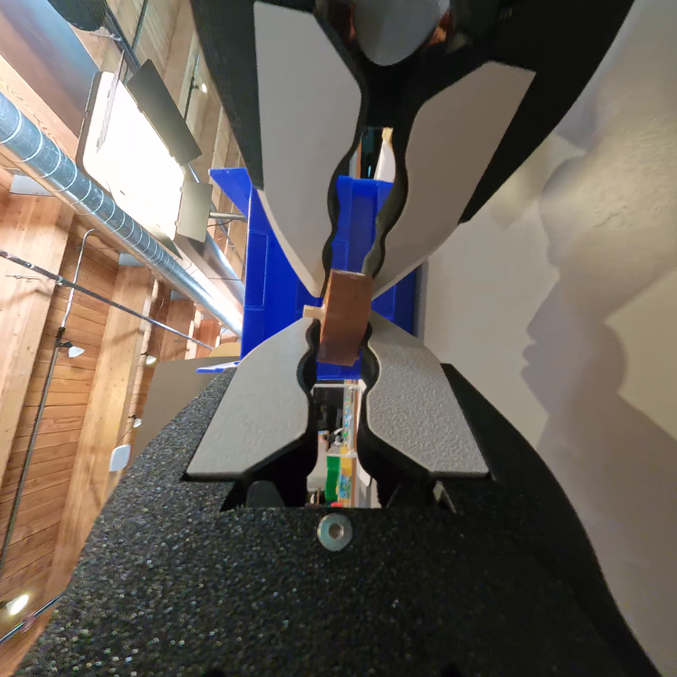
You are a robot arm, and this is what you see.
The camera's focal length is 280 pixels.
Of the pair the spot at [157, 254] and the spot at [660, 602], the one farther out is the spot at [157, 254].
From the viewpoint of this photo, the spot at [481, 50] is 0.067 metres away.
Measured from the camera, the spot at [30, 572] is 2.578 metres away.
The depth of the spot at [406, 394] is 0.083 metres.
